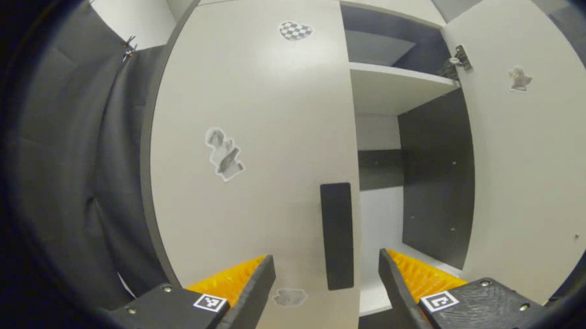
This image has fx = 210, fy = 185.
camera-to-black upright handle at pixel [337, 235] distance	20 cm
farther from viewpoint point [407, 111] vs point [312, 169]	point [407, 111]
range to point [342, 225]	20 cm
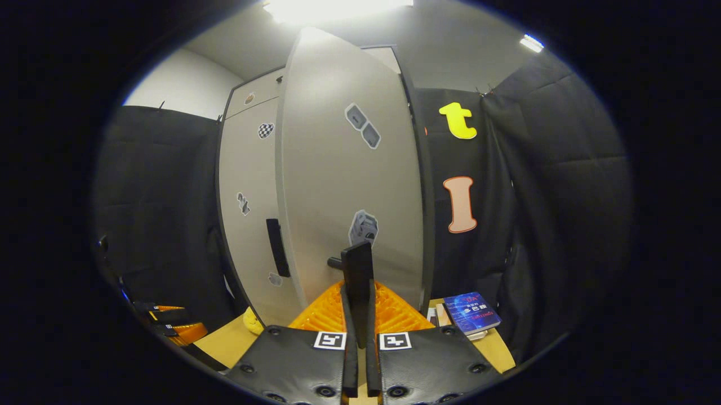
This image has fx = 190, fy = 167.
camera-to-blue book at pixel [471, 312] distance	47 cm
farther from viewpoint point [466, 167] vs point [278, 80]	point [466, 167]
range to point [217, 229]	95 cm
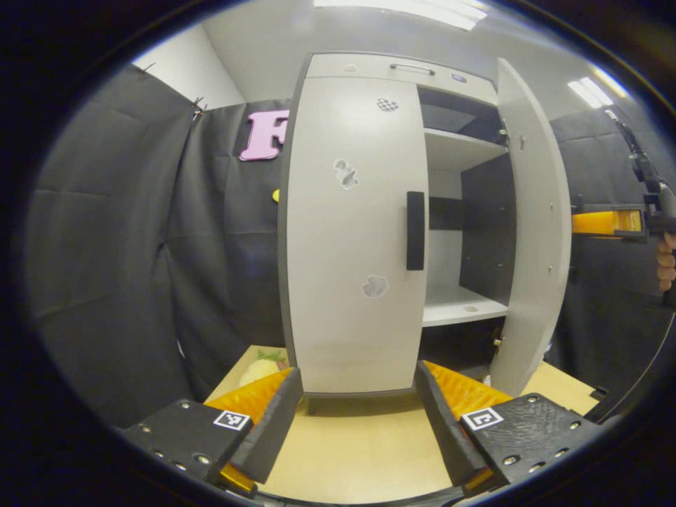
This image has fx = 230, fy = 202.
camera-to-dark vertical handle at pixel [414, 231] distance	37 cm
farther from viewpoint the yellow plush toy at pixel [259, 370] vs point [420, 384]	the yellow plush toy at pixel [259, 370]
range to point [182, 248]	85 cm
